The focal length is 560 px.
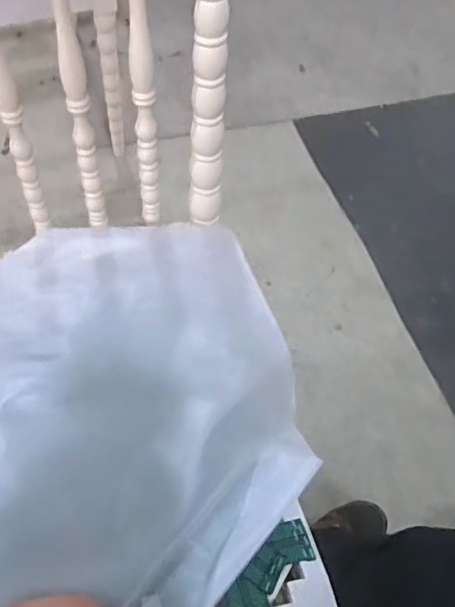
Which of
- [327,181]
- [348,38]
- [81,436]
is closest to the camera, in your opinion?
[81,436]

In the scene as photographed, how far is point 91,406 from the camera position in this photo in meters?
0.576

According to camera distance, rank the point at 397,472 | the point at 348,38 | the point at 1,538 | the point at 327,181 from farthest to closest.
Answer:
the point at 348,38
the point at 327,181
the point at 397,472
the point at 1,538

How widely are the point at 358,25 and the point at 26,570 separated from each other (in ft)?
6.096

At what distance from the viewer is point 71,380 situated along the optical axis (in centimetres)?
56.7

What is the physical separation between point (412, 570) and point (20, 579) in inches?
15.82

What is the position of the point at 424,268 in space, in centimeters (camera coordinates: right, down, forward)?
(47.3, -6.9, 147.3)

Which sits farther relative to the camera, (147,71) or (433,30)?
(433,30)

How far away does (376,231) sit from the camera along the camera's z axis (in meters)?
1.476

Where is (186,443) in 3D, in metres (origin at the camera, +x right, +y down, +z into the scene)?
(-0.048, 0.160, 0.605)

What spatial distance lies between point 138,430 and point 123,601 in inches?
7.28

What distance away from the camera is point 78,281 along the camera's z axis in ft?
1.969

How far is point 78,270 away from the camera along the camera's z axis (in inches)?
23.77

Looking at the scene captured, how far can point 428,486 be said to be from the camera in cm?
107.8

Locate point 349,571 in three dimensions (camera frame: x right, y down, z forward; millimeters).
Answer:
(132, 295, 587)

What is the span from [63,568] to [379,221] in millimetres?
1194

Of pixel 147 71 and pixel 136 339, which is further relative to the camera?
pixel 136 339

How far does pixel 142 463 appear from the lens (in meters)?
0.591

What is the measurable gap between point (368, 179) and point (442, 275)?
307 millimetres

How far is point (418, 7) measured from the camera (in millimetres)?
2039

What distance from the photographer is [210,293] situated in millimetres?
626

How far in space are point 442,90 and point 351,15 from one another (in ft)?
1.570

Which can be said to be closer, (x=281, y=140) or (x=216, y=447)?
(x=216, y=447)
